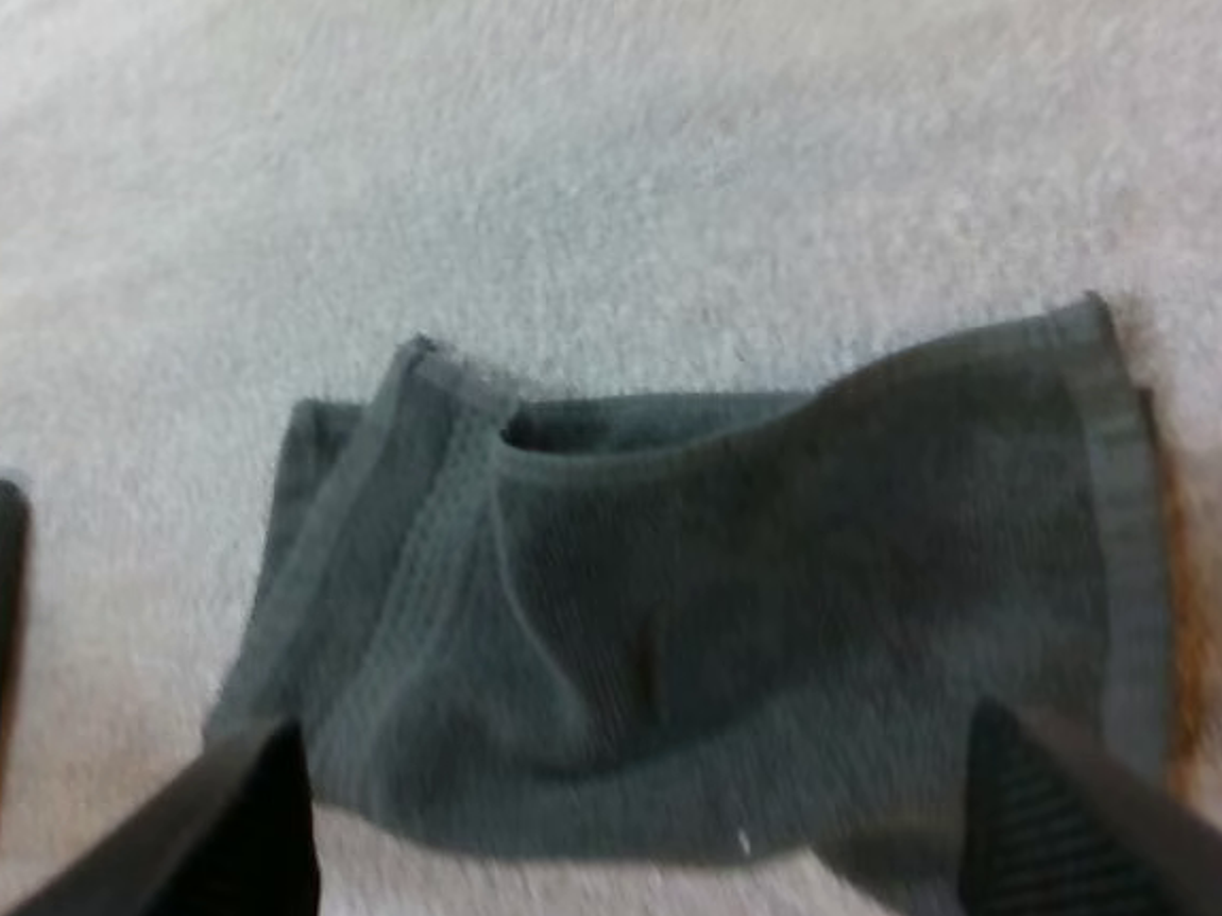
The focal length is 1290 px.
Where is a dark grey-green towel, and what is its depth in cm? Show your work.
Pixel: (670, 630)
Edge pixels: (671, 395), (700, 861)
Apparent size = sqrt((700 - 671)^2 + (861 - 395)^2) = 467 px
Physical size ≈ 12.4 cm
Depth = focal length * physical size / apparent size = 1290 * 12.4 / 467 = 34.3 cm
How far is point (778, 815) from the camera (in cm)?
31.4
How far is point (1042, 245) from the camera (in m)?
0.32
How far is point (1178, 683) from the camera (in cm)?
28.2
